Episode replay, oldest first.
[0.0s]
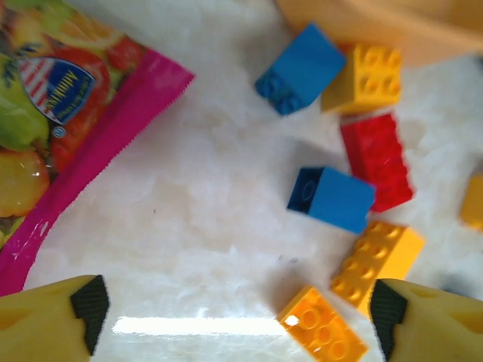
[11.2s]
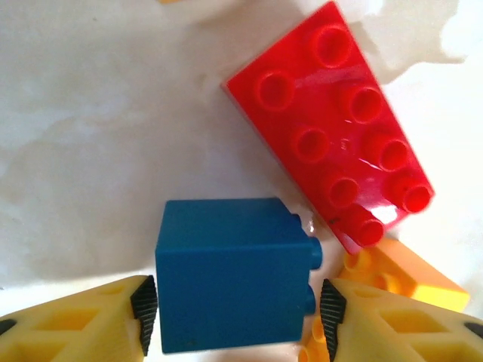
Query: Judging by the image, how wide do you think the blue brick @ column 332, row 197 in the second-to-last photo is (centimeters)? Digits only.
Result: 3.2
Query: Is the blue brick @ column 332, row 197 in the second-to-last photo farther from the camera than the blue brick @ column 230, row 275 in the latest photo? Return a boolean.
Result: true
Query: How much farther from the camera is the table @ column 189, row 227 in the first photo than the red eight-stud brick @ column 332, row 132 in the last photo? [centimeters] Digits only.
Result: 11.0
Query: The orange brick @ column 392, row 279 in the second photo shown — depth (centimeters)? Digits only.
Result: 8.9
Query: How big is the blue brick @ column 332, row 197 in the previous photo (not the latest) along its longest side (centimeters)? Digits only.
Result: 4.9
